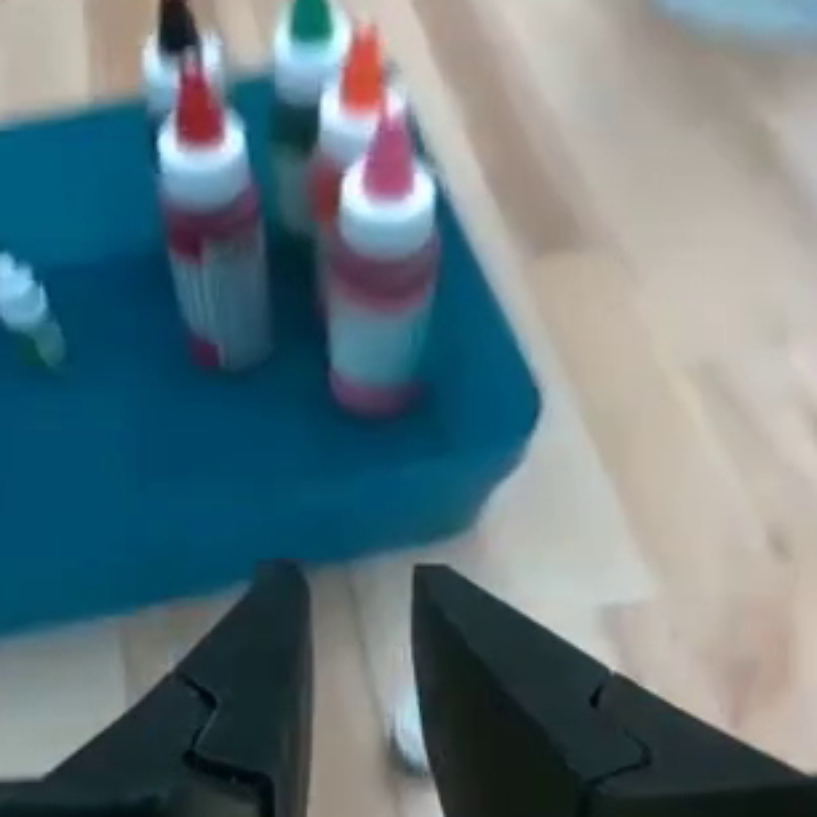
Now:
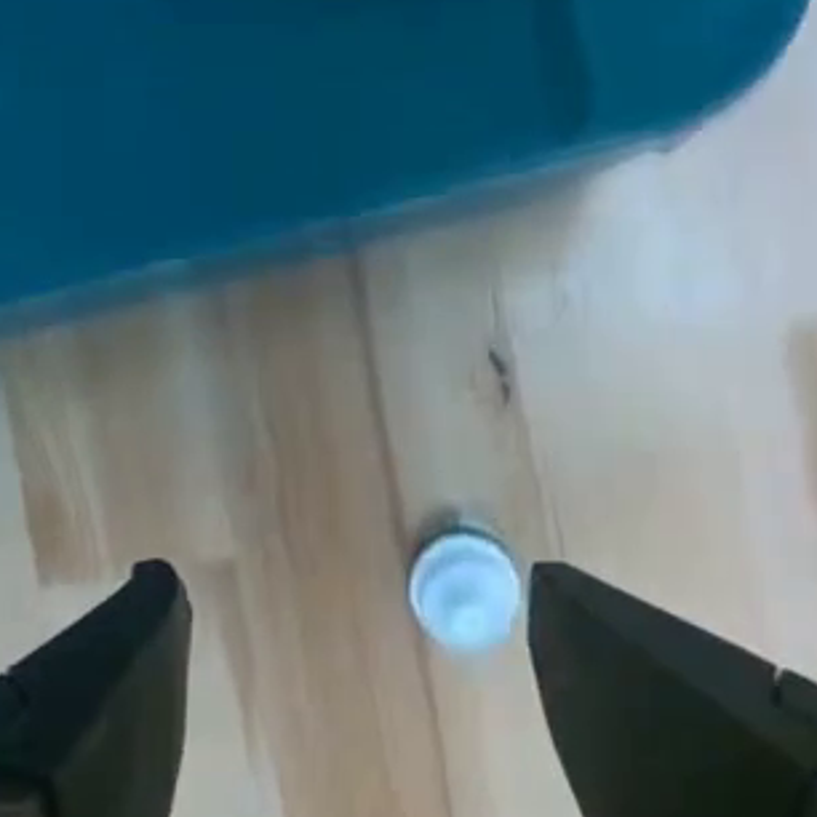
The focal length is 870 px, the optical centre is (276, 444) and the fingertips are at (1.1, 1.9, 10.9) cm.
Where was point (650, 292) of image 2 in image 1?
[519, 588]
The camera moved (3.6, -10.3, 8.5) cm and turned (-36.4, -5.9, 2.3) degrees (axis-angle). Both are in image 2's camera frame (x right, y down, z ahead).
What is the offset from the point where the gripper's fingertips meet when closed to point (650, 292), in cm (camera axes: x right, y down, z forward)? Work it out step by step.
Same point in image 1: (519, 588)
Lens distortion: small
Without the rotation = (519, 588) rotated by (36.4, 5.9, -2.3) degrees = (650, -20)
Parallax in y = -20 - 292 = -312 px
Pixels from centre = -20 - 444 = -464 px
Depth = (focal length × move down - pixels from centre × move ahead) / parallax = (870 × (-10.3) - (-464) × 8.5) / (-312) = (-8961 - (-3944)) / (-312) = -5017 / (-312) = 16.1 cm
Right of the camera = (x - centre x) × depth / focal length = (650 - 276) × 16.1 / 870 = 6.9 cm
Down from the camera = (y - centre y) × depth / focal length = (292 - 444) × 16.1 / 870 = -2.8 cm
From the fingertips = (right, down, depth) - fingertips = (6.9, -2.8, 16.1) - (1.1, 1.9, 10.9) = (5.8, -4.7, 5.2) cm
Between the fingers? no
